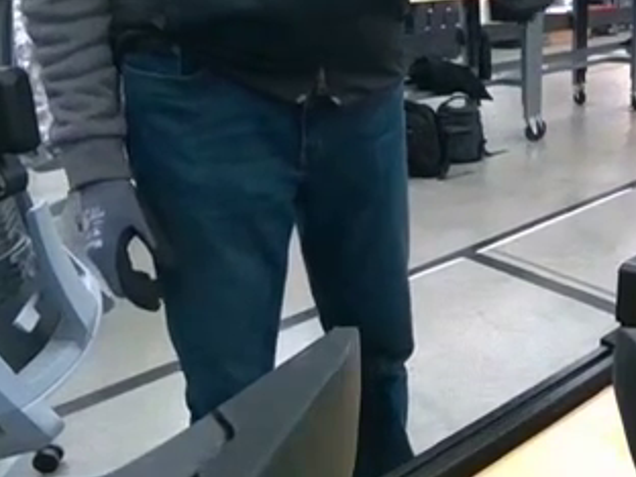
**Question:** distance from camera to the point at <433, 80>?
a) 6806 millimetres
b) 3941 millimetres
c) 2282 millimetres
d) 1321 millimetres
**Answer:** b

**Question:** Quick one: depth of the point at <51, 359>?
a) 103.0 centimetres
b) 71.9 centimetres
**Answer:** a

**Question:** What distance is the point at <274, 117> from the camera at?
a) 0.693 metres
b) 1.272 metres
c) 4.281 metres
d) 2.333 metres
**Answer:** a

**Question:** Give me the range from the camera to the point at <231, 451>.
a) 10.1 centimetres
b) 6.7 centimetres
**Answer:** b

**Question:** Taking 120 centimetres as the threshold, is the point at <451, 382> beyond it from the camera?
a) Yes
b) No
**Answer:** a

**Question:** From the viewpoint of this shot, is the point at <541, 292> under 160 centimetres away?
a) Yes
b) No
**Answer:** b

